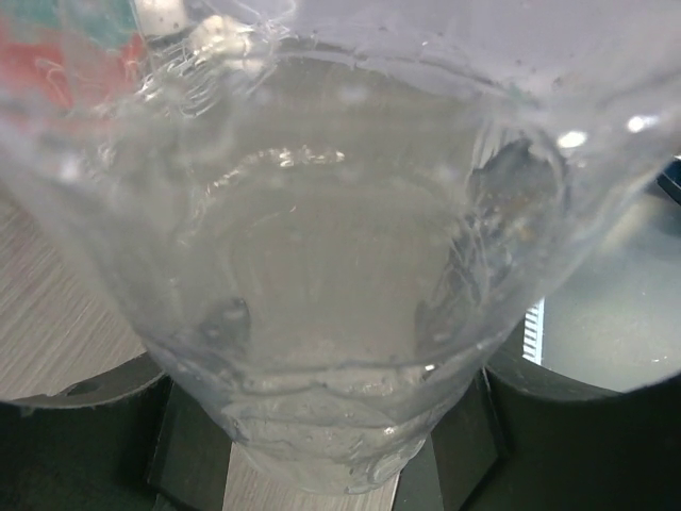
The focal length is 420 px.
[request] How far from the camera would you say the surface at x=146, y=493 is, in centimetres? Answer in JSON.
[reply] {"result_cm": 7.4}
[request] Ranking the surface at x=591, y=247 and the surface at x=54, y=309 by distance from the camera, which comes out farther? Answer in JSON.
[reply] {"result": "surface at x=591, y=247"}
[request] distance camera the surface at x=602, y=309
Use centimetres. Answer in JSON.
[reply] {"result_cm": 53.3}
